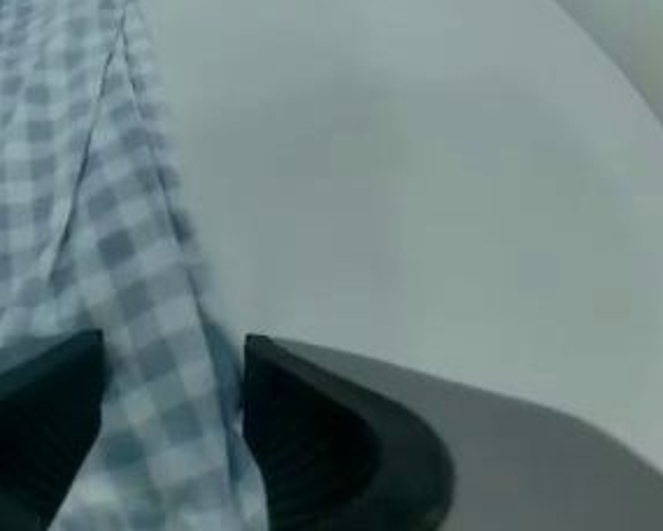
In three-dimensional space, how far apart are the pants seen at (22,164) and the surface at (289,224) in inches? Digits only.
4.5

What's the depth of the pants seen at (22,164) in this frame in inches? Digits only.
3.9

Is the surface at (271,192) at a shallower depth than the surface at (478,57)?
yes

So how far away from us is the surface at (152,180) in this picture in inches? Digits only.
4.4

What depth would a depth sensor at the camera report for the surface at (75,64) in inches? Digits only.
4.7

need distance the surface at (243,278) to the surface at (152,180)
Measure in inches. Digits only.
1.9

